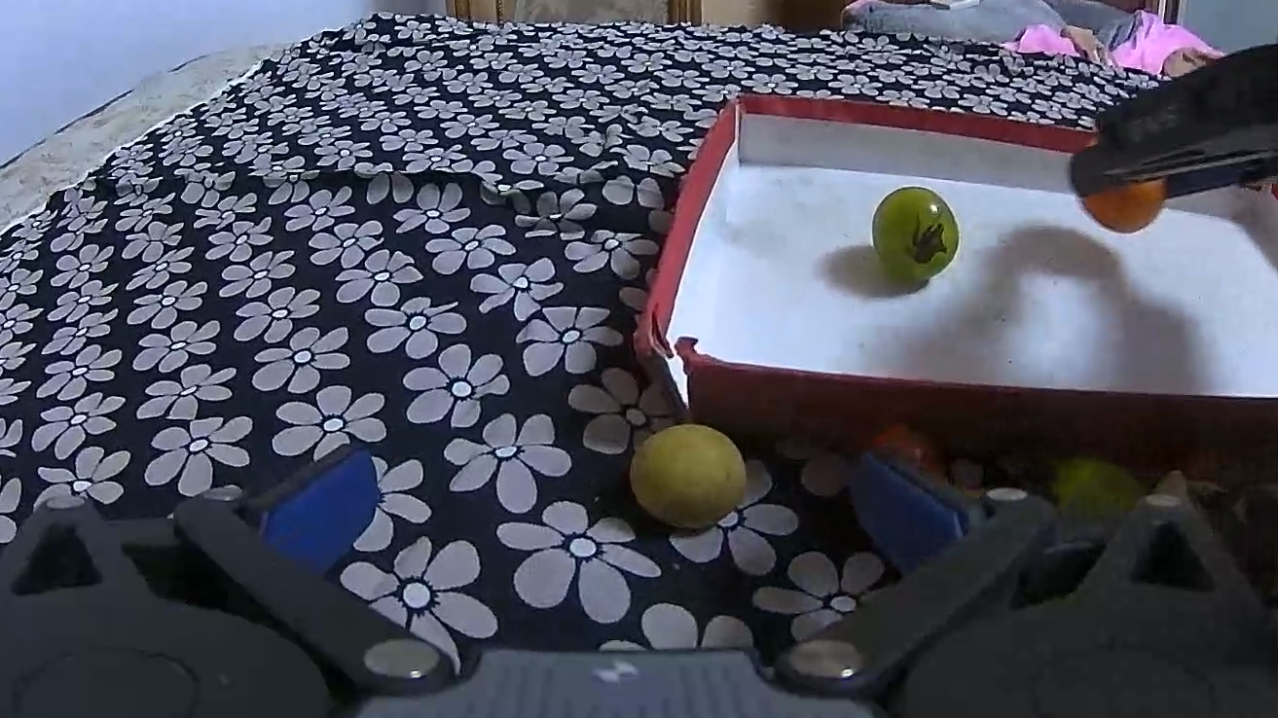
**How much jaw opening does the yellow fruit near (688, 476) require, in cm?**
2.7cm.

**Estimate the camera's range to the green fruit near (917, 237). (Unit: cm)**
24.2cm.

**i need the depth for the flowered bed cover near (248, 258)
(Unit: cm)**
29.3cm.

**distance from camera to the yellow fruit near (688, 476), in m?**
0.162m.

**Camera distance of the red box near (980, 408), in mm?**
166mm.

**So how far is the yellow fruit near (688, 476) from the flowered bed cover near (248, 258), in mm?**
229mm.

